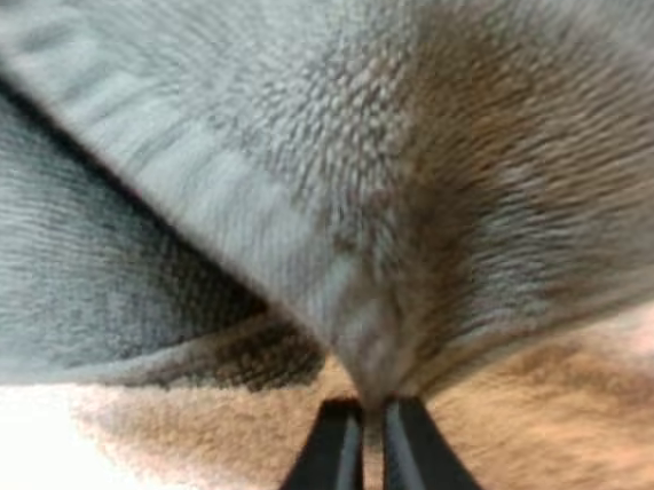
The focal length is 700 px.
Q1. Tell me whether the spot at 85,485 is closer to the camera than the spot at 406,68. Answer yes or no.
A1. no

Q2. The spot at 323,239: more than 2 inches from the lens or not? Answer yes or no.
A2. yes

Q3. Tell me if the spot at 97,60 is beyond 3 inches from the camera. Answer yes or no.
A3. yes

